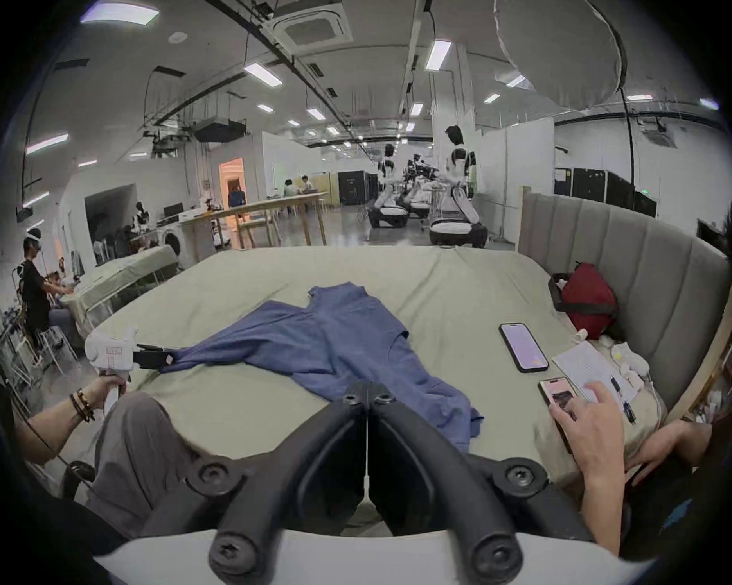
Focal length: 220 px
Prompt: Please report the distance between the lens and pixel x=269, y=256. Tell me briefly.
Response: Roughly 115.5 cm from the viewpoint.

Prompt: Camera distance of pixel x=504, y=141? Tell me briefly.
Response: Close to 234.5 cm.

Prompt: In this picture, how far from the camera is pixel x=478, y=411? Tell me briefly.
Response: Its depth is about 30.3 cm.

Prompt: Give me the depth of pixel x=488, y=449. Tell me briefly.
Response: It's roughly 24.0 cm from the lens.

Prompt: What's the camera's distance to pixel x=284, y=281? Tell me briefly.
Response: Estimated at 82.1 cm.

